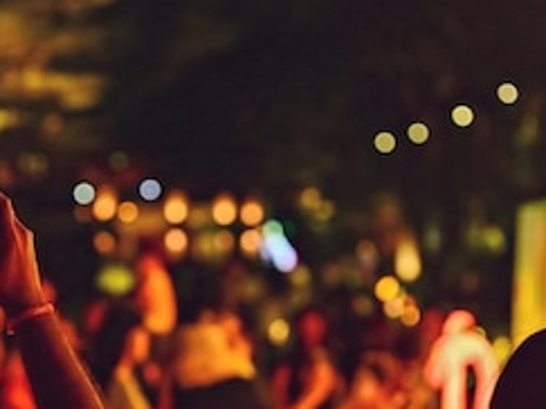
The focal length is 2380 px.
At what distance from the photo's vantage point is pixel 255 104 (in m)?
34.5

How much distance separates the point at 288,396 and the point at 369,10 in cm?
1757

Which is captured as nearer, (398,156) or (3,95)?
(3,95)

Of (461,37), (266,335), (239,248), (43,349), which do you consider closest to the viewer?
(43,349)

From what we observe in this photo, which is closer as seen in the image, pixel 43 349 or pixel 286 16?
pixel 43 349

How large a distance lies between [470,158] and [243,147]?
335 cm

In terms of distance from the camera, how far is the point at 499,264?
32.5 metres

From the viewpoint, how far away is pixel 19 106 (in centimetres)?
3186

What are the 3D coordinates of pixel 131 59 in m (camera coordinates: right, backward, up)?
(-2.04, -34.30, 2.09)

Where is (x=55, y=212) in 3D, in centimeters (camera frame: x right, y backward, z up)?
(-302, -3285, -11)

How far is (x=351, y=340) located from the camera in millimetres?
16552

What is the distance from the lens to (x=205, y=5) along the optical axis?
33515 mm

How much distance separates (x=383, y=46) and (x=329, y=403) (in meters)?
17.3

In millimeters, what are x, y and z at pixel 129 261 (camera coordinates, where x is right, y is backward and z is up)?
(-1653, -27308, -659)

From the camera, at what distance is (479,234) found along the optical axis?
3436 centimetres

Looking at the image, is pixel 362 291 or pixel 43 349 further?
pixel 362 291

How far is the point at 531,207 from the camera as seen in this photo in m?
9.75

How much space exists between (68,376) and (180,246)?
31.6m

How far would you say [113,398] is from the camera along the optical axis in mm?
11206

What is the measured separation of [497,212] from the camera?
3394cm

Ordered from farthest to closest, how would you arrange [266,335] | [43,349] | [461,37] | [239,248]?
[239,248] > [461,37] > [266,335] > [43,349]

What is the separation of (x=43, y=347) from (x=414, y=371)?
38.5ft

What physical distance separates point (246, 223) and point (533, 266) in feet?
86.2
